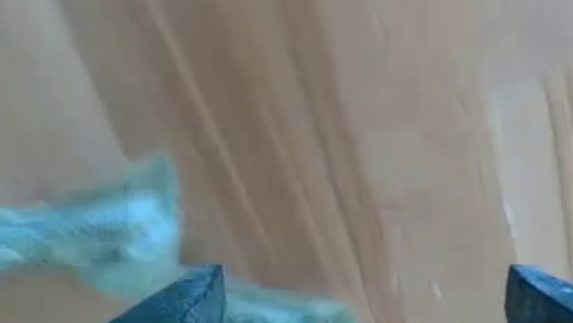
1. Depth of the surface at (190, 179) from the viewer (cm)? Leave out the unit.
13.2
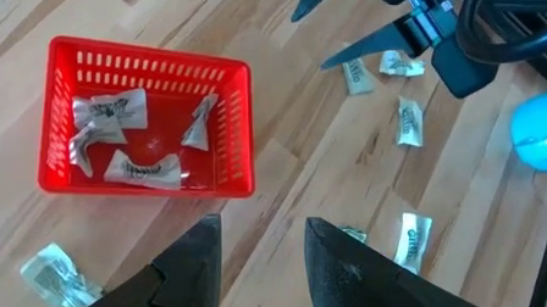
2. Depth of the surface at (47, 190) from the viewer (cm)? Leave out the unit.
24.0
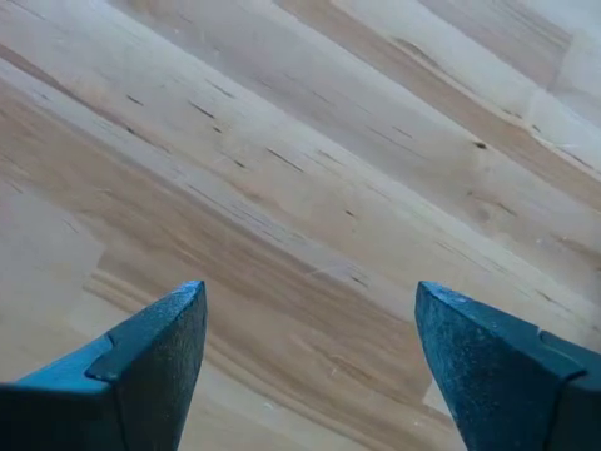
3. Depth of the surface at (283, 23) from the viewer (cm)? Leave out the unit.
19.8
